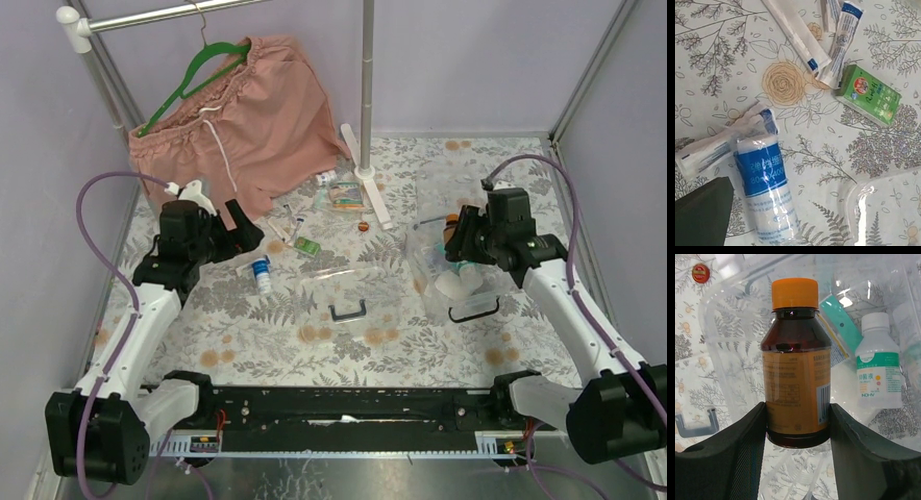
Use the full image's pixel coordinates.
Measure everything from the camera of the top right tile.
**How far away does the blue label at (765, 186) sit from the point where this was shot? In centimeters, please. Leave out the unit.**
26.5

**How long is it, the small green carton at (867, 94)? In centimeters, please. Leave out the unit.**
6.1

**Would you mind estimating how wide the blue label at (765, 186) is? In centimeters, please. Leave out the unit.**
3.2

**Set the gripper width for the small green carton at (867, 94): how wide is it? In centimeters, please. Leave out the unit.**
3.6

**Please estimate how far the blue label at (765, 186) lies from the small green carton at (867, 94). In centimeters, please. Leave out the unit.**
12.7

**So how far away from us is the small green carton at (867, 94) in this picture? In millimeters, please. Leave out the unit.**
325

